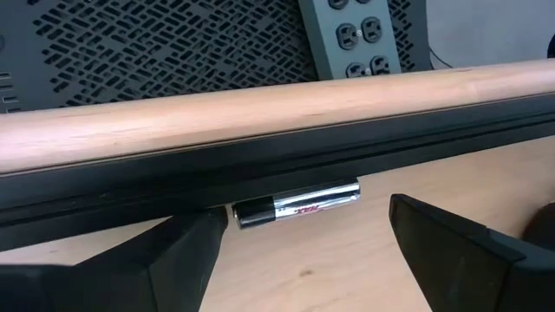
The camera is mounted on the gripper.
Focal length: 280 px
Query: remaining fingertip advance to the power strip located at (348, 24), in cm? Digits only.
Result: 5.0
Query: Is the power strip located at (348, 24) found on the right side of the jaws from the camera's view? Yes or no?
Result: Yes.
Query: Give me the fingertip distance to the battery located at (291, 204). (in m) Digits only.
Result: 0.008
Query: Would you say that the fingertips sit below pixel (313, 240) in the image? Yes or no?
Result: No.
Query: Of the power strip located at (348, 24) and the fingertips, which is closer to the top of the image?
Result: The power strip located at (348, 24).
